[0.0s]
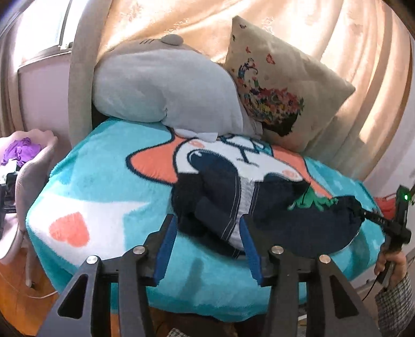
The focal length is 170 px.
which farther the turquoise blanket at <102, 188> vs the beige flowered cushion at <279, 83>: The beige flowered cushion
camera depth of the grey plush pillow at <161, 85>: 29.8 centimetres
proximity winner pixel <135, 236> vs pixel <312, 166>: Pixel <135, 236>
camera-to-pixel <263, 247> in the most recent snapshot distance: 7.6 centimetres
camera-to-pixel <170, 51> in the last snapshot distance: 28.6 centimetres
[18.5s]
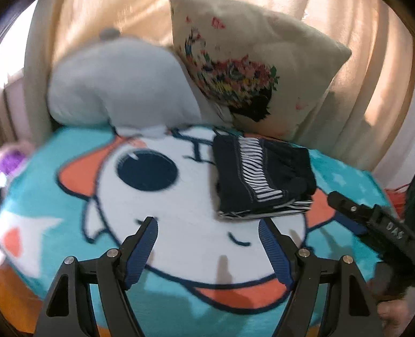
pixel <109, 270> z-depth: 5.4 centimetres
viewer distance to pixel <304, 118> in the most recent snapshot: 34.2 centimetres
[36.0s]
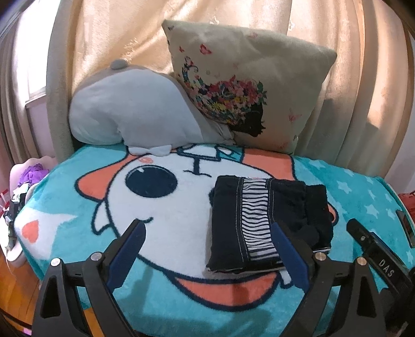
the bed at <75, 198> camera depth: 21.9 centimetres
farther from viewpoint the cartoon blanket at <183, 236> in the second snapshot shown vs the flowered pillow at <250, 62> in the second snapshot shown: The flowered pillow
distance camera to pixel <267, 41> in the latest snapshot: 22.6 centimetres
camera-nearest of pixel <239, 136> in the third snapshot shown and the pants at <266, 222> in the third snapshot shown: The pants at <266, 222> in the third snapshot shown
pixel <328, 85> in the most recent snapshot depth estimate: 31.7 centimetres
